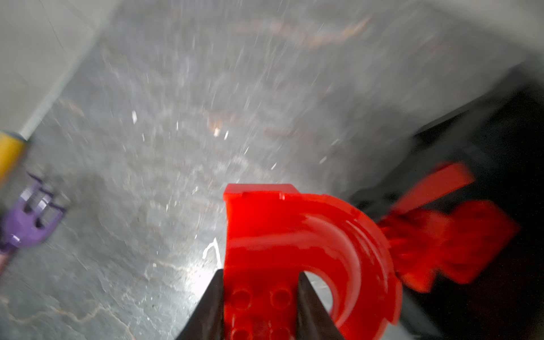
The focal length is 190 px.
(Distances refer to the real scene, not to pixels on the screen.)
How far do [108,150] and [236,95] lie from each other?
20.1cm

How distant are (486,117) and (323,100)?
0.135 metres

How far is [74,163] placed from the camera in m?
0.285

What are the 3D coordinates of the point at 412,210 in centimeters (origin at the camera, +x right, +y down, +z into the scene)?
(13.7, 3.4, 17.1)

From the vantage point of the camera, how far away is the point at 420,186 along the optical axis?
0.560ft

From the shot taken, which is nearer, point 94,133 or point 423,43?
point 423,43

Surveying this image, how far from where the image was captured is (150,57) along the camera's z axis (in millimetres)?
285

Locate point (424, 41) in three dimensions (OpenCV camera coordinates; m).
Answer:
(0.189, -0.138, 0.220)

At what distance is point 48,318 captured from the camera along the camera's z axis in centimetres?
26.0

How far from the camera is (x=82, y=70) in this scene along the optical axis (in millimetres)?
306

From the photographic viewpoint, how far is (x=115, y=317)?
0.243m

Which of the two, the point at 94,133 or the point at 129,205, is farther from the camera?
the point at 94,133

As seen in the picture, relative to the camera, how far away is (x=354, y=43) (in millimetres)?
233

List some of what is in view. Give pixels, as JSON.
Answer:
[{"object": "red arch-shaped lego", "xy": [294, 235]}]

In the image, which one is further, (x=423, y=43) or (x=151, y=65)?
(x=151, y=65)

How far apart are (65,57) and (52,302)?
391 millimetres

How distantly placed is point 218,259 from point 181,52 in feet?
0.893

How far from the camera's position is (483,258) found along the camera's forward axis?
16.2cm
